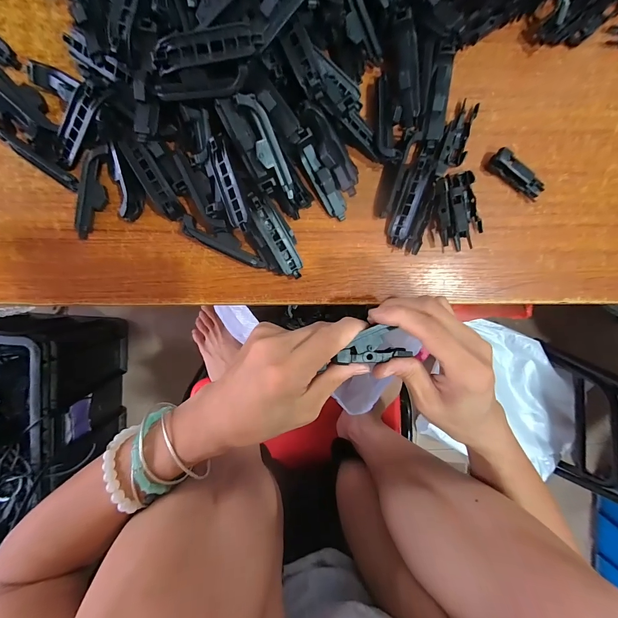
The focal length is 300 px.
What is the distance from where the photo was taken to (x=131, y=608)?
143mm

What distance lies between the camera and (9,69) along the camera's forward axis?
0.24 m

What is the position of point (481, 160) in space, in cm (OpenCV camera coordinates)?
(15.6, -13.4, 27.0)

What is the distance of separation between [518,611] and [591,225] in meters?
0.31

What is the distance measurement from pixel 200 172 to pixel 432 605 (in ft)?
1.13

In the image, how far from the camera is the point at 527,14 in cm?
26.1

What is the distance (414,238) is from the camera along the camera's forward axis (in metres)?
0.26

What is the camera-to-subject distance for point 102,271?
10.20 inches

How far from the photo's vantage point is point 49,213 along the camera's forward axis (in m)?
0.26

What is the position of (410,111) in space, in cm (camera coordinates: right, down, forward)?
(8.5, -16.6, 25.1)

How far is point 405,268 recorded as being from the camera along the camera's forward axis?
276 mm

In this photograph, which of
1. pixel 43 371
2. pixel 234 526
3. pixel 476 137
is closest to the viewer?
pixel 234 526

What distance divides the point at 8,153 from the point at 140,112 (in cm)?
12.5

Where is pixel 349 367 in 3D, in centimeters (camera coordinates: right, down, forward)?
(2.8, 4.0, 20.5)

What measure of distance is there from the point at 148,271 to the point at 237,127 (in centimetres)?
14.0

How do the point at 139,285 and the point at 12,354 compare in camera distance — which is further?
the point at 12,354

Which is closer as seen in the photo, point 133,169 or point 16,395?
point 133,169

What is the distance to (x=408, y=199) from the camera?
258mm

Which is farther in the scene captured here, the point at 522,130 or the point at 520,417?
the point at 520,417

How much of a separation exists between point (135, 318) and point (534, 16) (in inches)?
36.45

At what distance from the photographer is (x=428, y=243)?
0.28 m

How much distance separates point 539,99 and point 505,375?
27.60 inches

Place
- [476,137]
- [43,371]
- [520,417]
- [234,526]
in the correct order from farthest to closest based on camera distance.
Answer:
1. [520,417]
2. [43,371]
3. [476,137]
4. [234,526]
